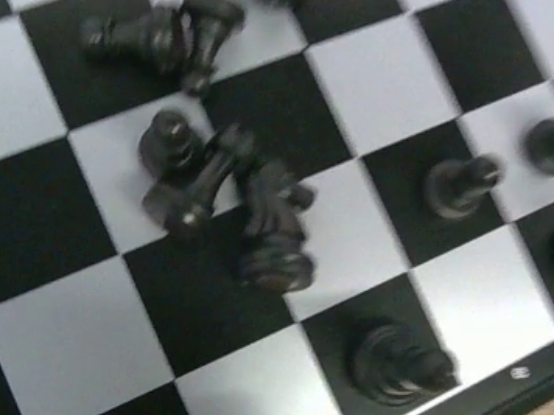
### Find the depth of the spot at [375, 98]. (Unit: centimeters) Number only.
16.1

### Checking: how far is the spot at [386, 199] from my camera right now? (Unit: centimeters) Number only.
15.6

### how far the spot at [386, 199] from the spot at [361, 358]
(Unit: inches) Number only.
1.6

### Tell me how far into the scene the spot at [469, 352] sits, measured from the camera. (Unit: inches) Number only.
5.9

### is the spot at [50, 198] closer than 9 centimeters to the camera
No.

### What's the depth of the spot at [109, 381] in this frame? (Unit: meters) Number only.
0.137

